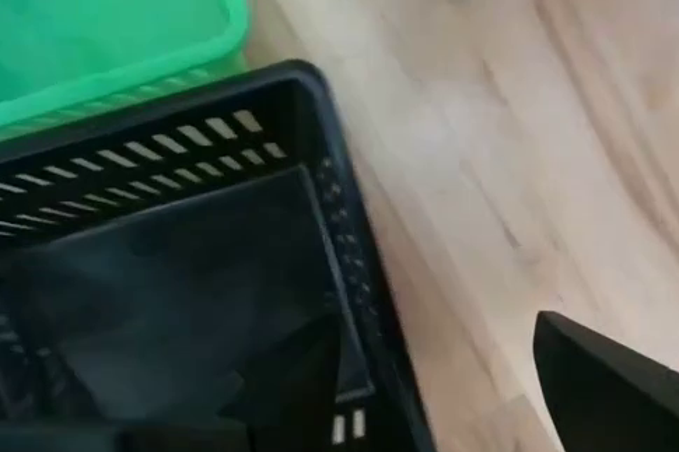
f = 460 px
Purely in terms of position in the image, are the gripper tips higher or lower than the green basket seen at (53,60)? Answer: lower
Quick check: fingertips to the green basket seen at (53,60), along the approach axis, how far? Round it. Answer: around 0.07 m
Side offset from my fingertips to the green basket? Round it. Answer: left by 0.13 m
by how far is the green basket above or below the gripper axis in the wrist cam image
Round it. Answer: up by 0.06 m
